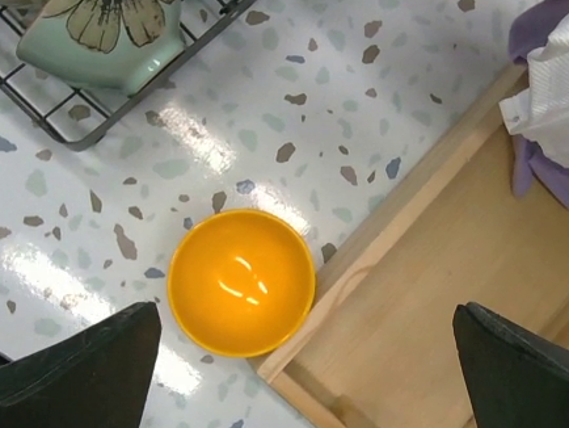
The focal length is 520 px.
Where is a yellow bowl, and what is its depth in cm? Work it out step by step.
Pixel: (241, 276)
Endpoints: (168, 282), (315, 282)
Span in pixels = 315 − 168 = 147 px
Real span ≈ 11.0 cm
Distance = focal length × real span ÷ span in pixels = 520 × 11.0 ÷ 147 = 38.9 cm
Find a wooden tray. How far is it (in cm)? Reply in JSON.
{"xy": [370, 372], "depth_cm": 47.9}
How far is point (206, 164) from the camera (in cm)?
42.7
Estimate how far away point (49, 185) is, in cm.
39.4
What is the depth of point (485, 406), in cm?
12.3
